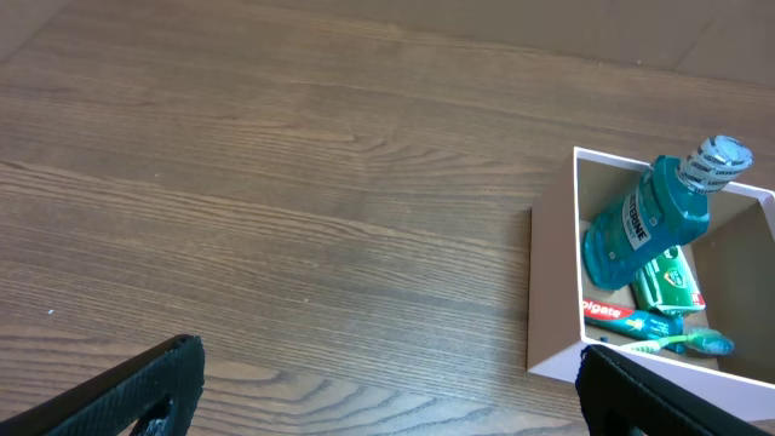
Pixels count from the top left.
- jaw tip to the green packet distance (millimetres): 388
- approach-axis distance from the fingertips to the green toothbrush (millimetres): 200
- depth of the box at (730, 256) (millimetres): 381
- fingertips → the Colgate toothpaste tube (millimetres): 365
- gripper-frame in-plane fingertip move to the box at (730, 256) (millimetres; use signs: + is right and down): [336, 128]
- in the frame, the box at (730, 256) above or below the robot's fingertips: above
